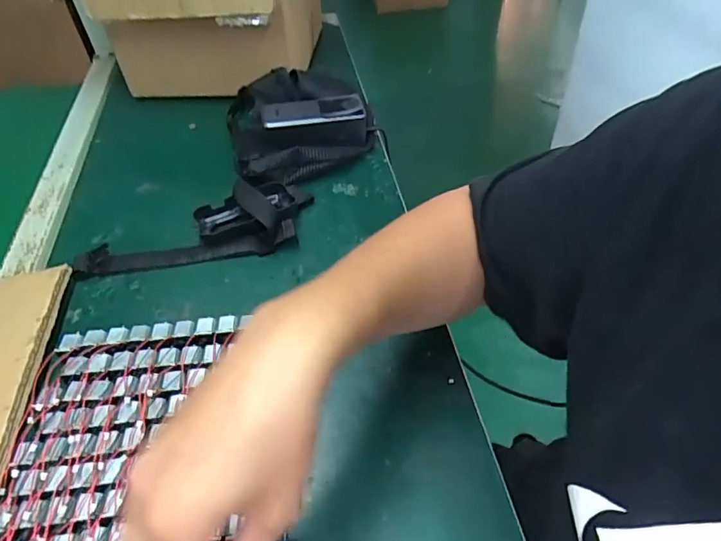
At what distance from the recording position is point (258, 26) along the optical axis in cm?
64.4

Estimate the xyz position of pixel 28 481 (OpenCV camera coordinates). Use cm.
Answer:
(-24.1, 15.3, 36.6)

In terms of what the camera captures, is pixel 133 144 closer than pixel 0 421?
No

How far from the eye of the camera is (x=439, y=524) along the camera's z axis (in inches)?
14.07

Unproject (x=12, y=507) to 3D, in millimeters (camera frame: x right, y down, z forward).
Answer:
(-243, 166, 353)

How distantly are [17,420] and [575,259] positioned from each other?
42.2 cm

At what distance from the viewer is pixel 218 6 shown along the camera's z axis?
627 mm

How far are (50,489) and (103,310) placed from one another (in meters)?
0.186

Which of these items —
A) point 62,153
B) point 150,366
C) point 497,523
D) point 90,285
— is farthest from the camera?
point 62,153

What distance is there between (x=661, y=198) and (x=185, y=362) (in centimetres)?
37.1

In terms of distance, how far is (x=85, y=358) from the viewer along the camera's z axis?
1.446ft

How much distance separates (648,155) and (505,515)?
26.3 centimetres

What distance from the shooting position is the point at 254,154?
60.8cm

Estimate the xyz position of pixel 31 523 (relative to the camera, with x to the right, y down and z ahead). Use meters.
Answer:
(-0.226, 0.174, 0.346)

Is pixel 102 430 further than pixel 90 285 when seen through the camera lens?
No

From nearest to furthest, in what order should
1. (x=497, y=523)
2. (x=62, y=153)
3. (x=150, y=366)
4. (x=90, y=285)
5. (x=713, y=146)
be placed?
(x=713, y=146) → (x=497, y=523) → (x=150, y=366) → (x=90, y=285) → (x=62, y=153)

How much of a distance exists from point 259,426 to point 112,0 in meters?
0.643

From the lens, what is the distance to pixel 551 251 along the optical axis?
0.292 m

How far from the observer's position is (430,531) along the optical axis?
1.162 feet

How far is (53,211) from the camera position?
593 mm

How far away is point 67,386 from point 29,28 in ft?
2.012

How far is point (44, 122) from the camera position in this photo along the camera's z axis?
0.917 meters

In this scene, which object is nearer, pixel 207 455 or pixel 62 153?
pixel 207 455
